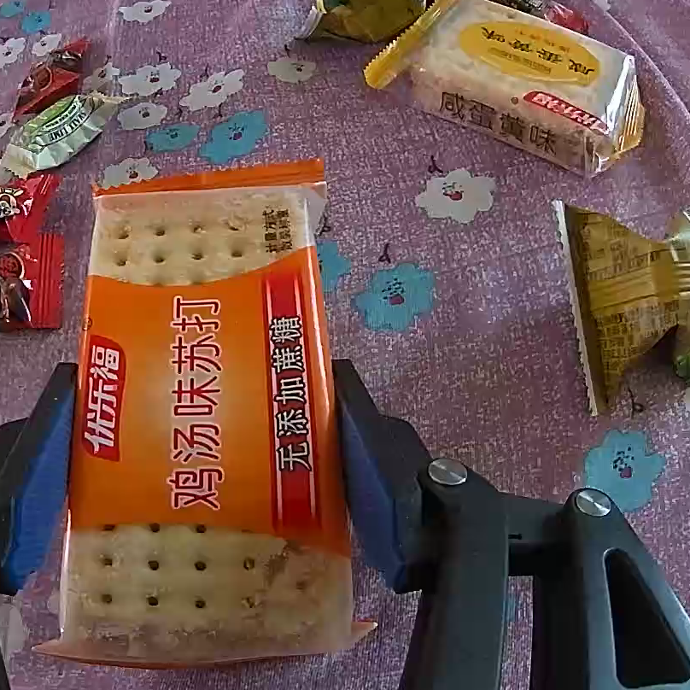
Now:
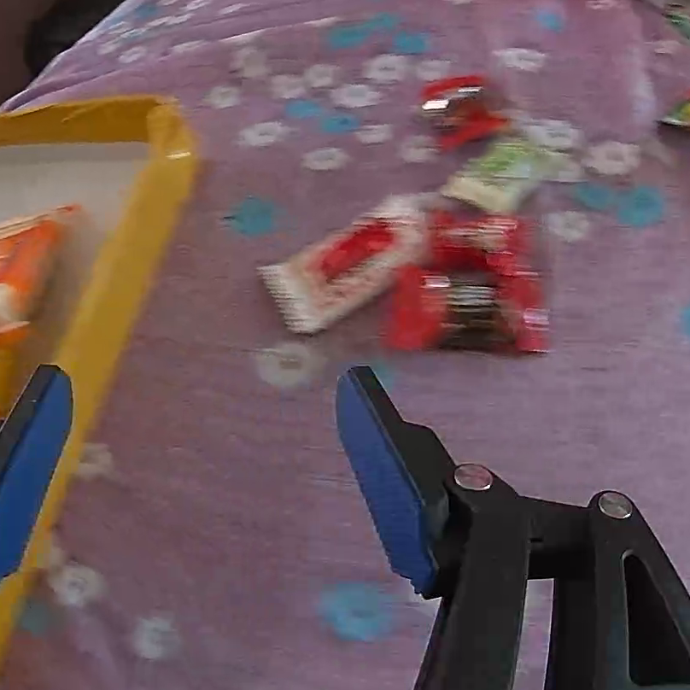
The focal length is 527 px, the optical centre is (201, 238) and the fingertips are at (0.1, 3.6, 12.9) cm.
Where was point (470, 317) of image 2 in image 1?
out of view
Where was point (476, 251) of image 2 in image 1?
out of view
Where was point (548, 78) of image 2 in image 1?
[162, 24]
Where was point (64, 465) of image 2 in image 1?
out of view
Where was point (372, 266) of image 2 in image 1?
out of view
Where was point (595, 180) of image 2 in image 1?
[183, 119]
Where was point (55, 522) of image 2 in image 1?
out of view
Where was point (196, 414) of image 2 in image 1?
out of view
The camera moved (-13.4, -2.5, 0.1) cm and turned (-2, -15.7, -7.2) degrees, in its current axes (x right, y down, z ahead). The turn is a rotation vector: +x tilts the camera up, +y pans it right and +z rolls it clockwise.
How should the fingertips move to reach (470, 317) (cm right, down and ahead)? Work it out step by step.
Same point in image 1: out of view, so can't triangulate
Depth by eye: about 17.5 cm
Right of the camera: about 10.0 cm
Down from the camera: about 2.9 cm
From the fingertips = (right, down, depth) - fingertips = (10.0, 2.9, 17.5) - (0.1, 3.6, 12.9) = (9.9, -0.7, 4.6) cm
Between the fingers? no
